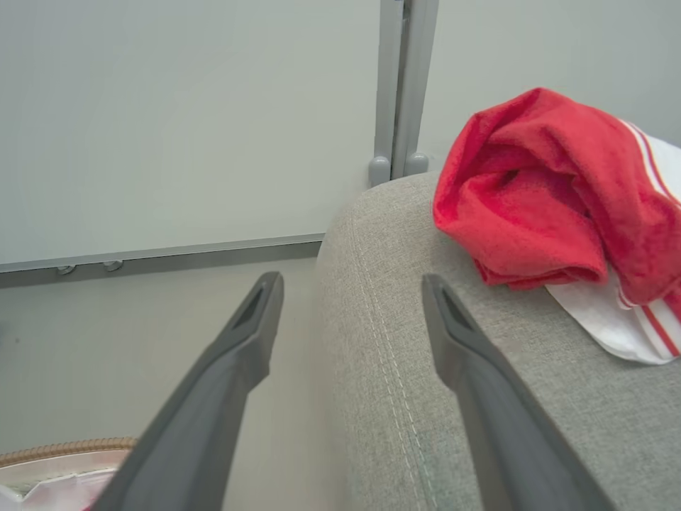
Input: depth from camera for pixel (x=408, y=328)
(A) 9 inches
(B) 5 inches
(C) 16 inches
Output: A
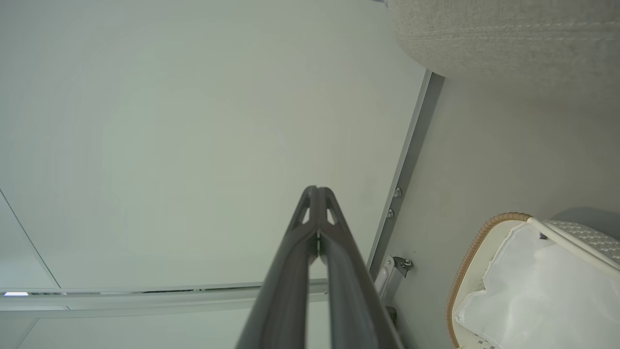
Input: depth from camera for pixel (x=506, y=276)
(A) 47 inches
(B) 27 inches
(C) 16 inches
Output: C
